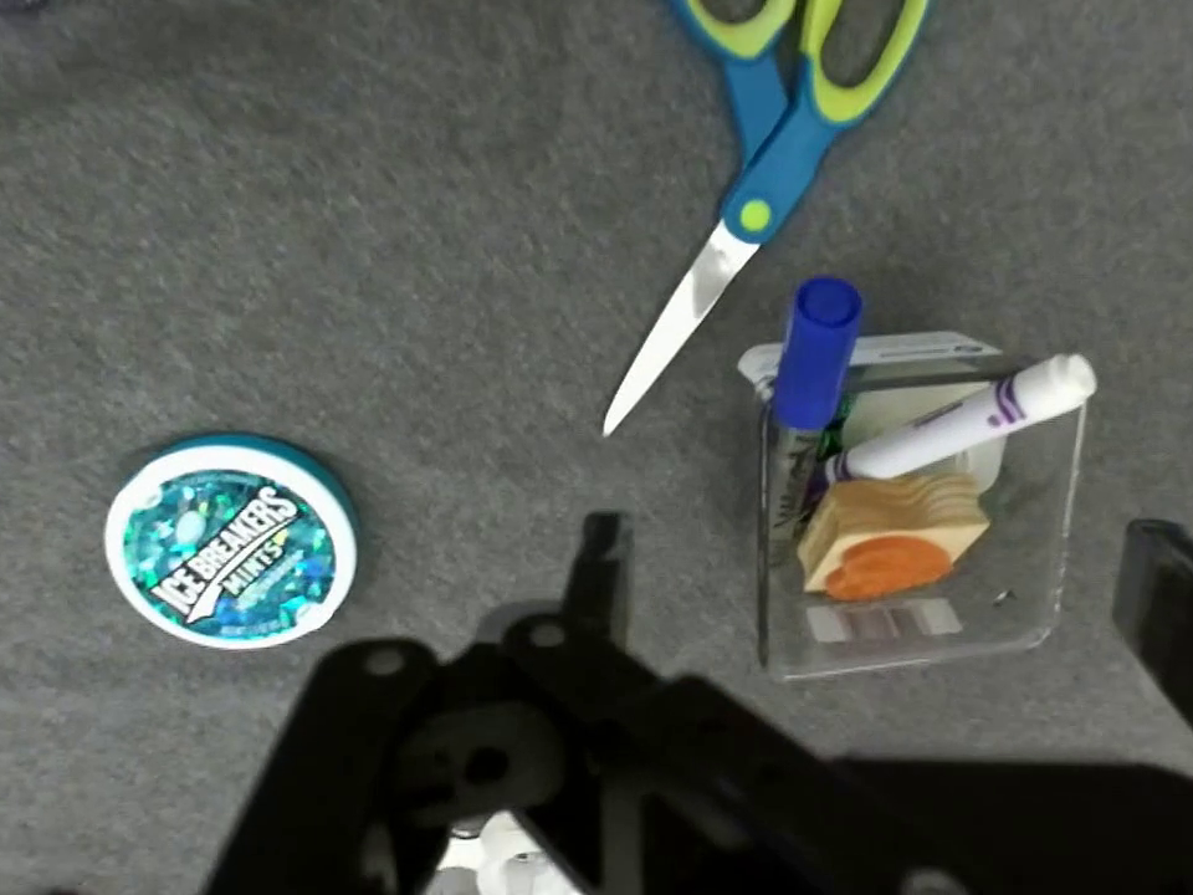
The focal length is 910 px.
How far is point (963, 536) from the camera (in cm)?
29.1
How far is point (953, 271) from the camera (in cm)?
33.8
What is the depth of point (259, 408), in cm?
31.0
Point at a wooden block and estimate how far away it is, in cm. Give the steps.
Location: (894, 526)
Edges: (800, 546), (986, 527)
Size in pixels = sqrt((986 - 800)^2 + (546 - 527)^2) = 187 px
Actual size: about 6.0 cm
Distance = focal length * actual size / size in pixels = 910 * 6.0 / 187 = 29.2 cm
